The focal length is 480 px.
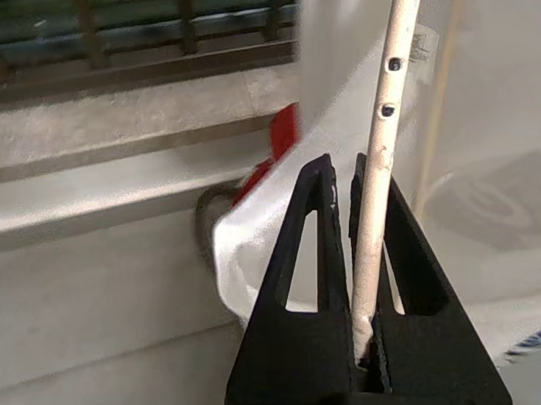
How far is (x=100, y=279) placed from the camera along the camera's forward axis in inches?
34.30

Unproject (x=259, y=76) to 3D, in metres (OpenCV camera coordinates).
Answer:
(-0.017, -0.206, 0.779)

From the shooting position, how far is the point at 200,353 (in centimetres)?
82.6

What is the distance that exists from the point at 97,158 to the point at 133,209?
18.3cm

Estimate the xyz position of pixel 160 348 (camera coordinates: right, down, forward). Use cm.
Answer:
(-18.4, 24.5, 82.7)

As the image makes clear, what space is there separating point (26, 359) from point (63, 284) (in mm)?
129

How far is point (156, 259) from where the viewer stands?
2.933ft

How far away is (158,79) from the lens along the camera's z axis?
2.403ft

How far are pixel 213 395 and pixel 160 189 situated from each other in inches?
14.20

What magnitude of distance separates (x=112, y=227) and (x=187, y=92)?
0.314m

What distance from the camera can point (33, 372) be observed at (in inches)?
31.34

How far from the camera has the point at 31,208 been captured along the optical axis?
0.822 metres

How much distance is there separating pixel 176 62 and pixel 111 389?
1.729 feet

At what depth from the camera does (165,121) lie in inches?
29.00

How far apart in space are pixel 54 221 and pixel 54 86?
0.857 feet

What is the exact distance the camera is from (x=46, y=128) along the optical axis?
0.718 m

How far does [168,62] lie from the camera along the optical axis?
71.6 centimetres

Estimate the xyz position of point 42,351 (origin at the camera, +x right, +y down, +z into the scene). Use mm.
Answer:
(-371, 243, 811)
